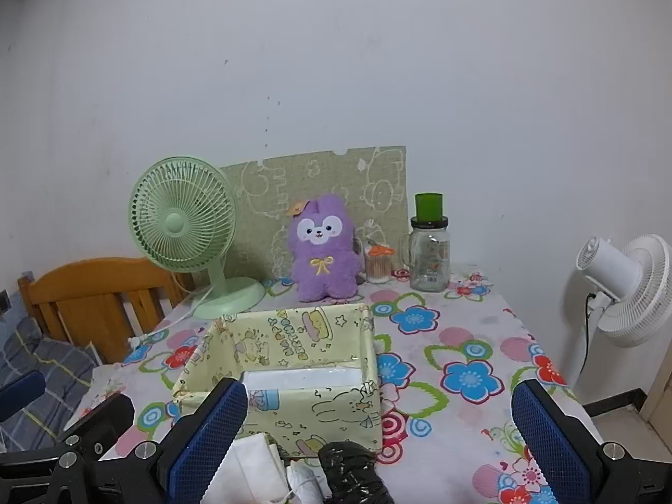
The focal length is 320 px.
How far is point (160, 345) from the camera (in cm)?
49.2
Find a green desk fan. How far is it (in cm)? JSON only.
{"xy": [182, 202], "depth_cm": 45.3}
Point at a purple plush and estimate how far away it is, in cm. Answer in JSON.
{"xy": [324, 268], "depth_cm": 60.1}
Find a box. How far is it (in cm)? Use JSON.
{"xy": [316, 345], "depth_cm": 39.8}
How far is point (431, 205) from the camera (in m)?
0.56
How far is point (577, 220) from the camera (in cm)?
71.0
